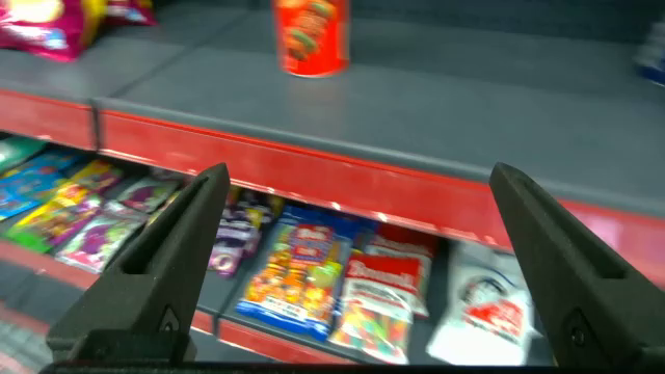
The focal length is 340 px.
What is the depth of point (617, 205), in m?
0.21
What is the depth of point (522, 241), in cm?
10.2
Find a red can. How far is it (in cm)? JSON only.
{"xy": [313, 20], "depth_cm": 29.1}
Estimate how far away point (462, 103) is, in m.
0.29
